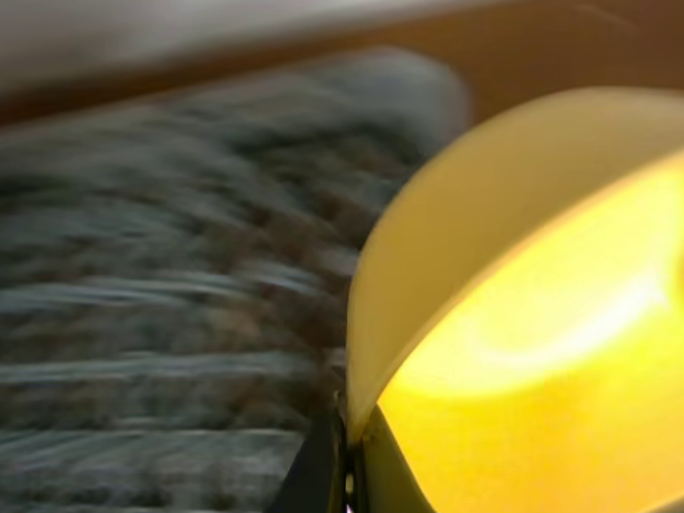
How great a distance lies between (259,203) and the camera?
0.394 m

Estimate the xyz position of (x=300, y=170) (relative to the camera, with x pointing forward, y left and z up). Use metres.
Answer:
(0.386, 0.033, 0.068)

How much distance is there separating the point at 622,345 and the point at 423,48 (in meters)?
0.306

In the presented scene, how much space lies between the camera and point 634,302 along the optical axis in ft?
0.506

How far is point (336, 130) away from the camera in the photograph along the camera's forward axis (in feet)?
1.250

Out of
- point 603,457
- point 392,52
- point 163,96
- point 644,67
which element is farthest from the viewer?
point 163,96

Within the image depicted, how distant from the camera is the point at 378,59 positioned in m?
0.394

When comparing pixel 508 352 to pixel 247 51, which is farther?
pixel 247 51

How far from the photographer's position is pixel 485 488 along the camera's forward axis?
0.474 ft

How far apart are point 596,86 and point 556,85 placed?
2.7cm

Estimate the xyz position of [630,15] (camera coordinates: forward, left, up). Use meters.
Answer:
(0.339, -0.209, 0.175)

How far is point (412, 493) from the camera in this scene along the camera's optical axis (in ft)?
0.198

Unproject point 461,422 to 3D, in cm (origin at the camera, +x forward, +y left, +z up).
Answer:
(15.5, -3.9, -5.4)

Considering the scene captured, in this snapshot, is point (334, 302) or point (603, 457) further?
point (334, 302)

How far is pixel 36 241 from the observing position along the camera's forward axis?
44.8 centimetres

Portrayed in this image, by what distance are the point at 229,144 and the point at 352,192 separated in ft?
0.373

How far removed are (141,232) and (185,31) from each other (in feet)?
0.574

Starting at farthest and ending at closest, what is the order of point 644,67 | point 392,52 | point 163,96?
point 163,96
point 392,52
point 644,67

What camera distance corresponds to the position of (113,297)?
0.425m

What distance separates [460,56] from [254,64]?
0.592 ft

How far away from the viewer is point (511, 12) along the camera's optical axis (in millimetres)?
369

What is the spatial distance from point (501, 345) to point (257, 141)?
0.293 meters

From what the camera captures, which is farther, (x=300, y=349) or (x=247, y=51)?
(x=247, y=51)
